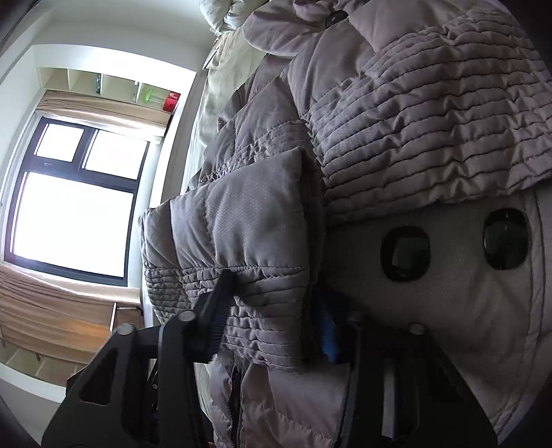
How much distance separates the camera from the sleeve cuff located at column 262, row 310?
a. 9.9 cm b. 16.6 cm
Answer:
a
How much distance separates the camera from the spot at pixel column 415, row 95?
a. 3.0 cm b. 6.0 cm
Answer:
b
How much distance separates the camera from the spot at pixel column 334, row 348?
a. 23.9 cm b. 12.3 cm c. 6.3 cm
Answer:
c
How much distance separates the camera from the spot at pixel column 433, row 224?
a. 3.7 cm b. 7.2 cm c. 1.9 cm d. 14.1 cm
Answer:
b
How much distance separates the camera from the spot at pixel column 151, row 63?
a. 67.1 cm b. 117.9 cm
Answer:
b
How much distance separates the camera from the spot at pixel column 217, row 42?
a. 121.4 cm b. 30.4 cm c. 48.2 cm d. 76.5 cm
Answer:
a
